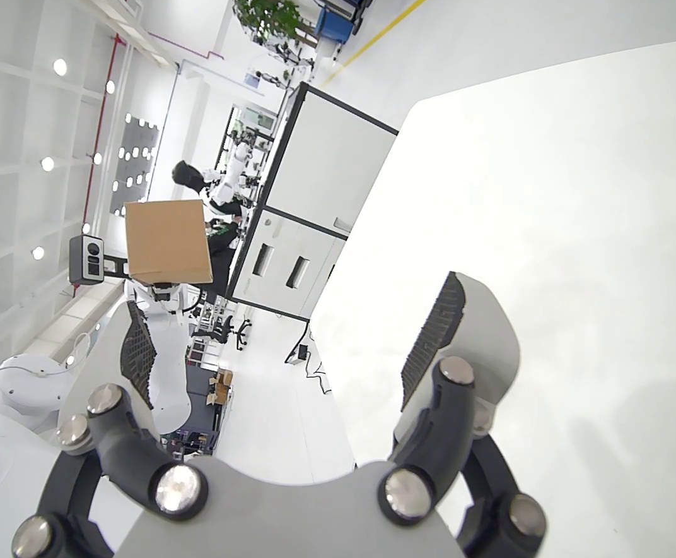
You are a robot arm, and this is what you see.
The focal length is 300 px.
Give the depth of the surface at (84,382) relative to the camera. Reply in plain English. In this image, the depth of the surface at (84,382) is roughly 74mm.
Which has the lower depth value, the surface at (287,88) or the surface at (579,14)? Reply in plain English. Of the surface at (287,88) and the surface at (579,14), the camera is closer to the surface at (579,14).
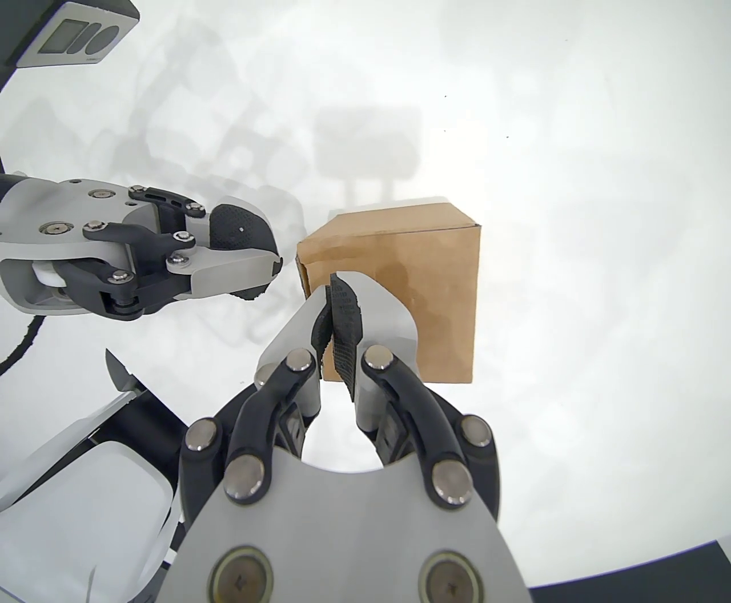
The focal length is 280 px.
Give the depth of the surface at (604,322) relative to the camera. Reply in plain English. In this image, the depth of the surface at (604,322) is roughly 191mm.
Which has the lower depth value, the surface at (297,192) or the surface at (388,429)? Reply in plain English. Of the surface at (297,192) and the surface at (388,429), the camera is closer to the surface at (388,429).
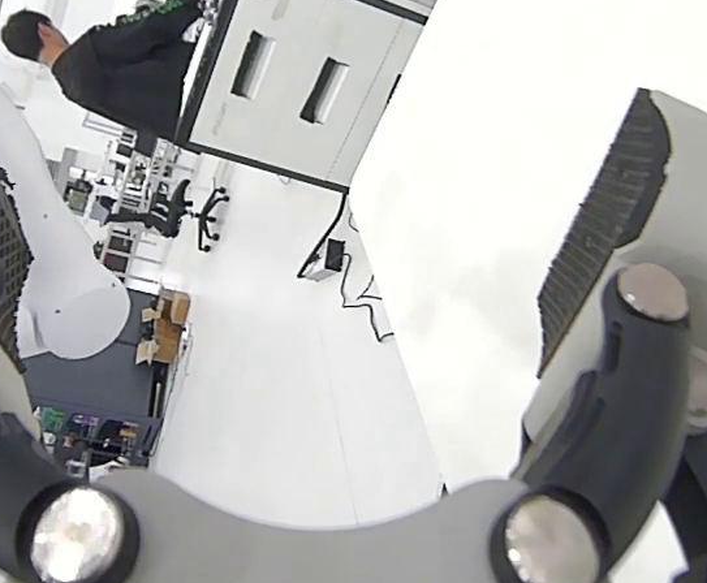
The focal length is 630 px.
Give the depth of the surface at (326,433) relative to the camera. Reply in plain English. In this image, the depth of the surface at (326,433) is roughly 2389mm.
Which has the lower depth value, the surface at (218,469) or the surface at (123,224)? Reply in plain English. Of the surface at (218,469) and the surface at (123,224), the camera is closer to the surface at (218,469).
